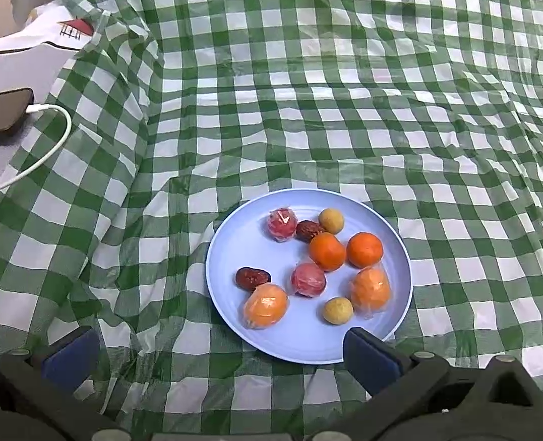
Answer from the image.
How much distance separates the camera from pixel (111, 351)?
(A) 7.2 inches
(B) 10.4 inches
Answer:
B
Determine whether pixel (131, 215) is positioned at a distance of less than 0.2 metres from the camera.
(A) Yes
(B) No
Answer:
B
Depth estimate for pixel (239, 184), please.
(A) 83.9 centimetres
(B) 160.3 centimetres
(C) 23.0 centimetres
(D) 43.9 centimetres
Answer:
D
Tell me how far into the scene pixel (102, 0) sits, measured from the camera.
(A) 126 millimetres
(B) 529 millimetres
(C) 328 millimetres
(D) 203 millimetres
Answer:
B
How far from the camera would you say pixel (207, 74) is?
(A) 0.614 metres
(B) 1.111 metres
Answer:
A
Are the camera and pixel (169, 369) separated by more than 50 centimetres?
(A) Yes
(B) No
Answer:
B
